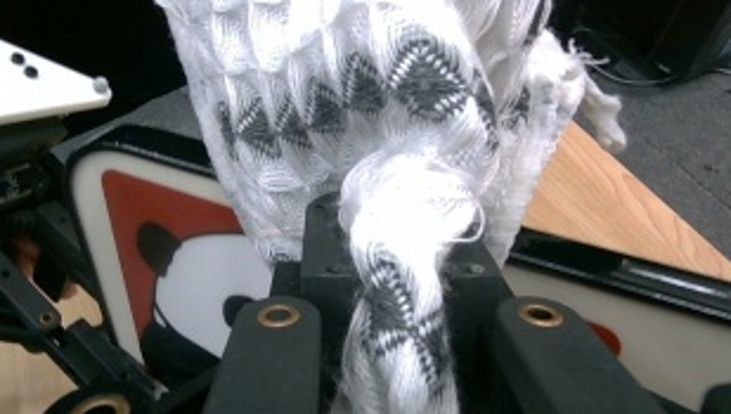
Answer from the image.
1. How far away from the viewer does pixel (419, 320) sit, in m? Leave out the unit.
0.071
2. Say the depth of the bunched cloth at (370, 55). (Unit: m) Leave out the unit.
0.072
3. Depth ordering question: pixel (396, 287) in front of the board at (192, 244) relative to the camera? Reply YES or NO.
YES.
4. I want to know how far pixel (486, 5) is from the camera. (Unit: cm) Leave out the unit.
7.0
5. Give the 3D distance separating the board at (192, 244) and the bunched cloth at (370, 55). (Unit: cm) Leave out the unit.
10.2
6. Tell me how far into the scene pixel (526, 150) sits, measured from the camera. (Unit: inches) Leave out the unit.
3.2
